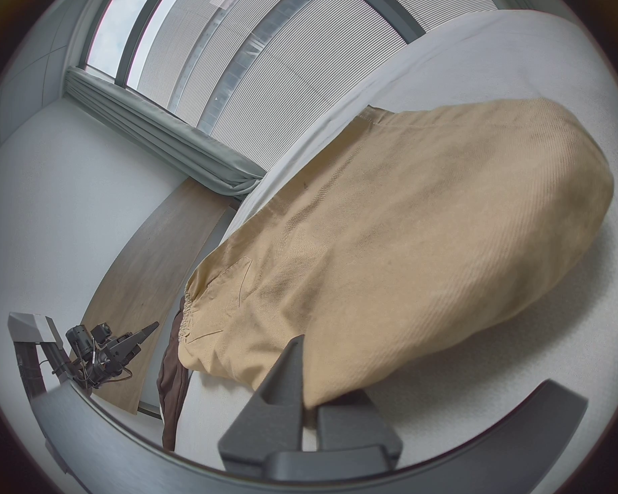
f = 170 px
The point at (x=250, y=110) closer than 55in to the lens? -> Yes
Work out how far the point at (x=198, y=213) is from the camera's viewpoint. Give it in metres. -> 1.036m
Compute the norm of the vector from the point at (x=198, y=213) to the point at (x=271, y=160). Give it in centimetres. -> 62.4cm
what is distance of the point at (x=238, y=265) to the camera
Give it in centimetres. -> 25.3cm
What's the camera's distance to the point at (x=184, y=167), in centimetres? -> 100.8cm
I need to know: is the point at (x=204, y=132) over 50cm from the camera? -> Yes
